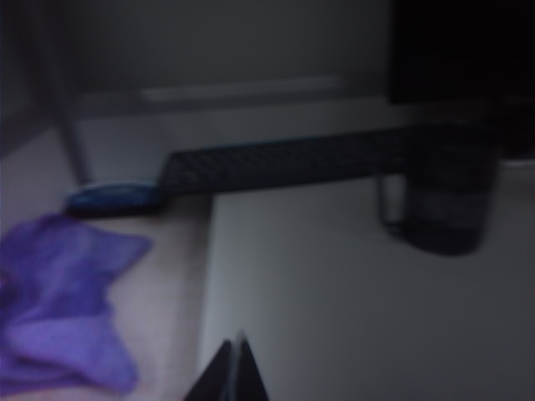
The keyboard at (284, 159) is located 416 millimetres from the end effector's fingertips.
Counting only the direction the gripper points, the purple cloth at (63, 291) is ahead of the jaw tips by 195 millimetres.
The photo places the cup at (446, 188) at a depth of 305 millimetres.
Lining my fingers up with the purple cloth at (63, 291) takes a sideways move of 183 millimetres to the left.
